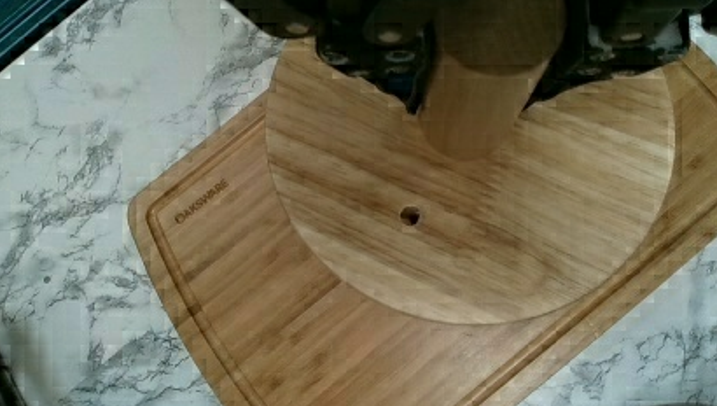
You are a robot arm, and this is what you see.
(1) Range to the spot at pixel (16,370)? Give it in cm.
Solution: 43.1 centimetres
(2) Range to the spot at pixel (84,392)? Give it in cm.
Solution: 41.9 centimetres
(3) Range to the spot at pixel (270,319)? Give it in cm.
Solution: 39.1 centimetres
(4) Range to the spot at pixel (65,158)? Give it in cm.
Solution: 46.9 centimetres
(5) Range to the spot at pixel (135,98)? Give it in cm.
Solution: 46.9 centimetres
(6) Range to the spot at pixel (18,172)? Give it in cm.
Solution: 47.3 centimetres
